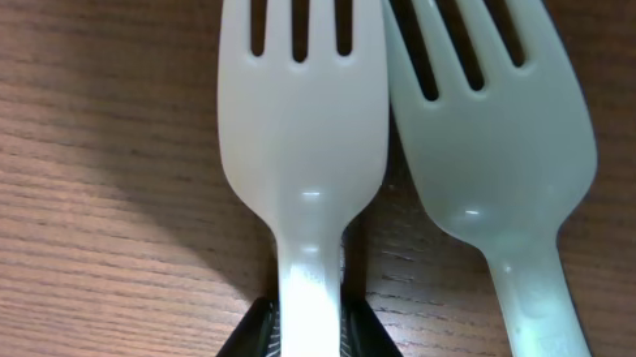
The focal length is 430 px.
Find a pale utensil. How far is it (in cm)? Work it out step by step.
Position in the image: (499, 147)
Opposite edges: (417, 189), (594, 145)
Size in the image = √((594 - 417)² + (189 - 145)²) = 182 px
Actual size ≈ 2.6 cm
Depth = focal length × actual size / size in the image = 430 × 2.6 / 182 = 6.1 cm
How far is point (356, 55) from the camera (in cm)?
6.3
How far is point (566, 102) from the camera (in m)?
0.059
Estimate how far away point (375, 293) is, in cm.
9.2
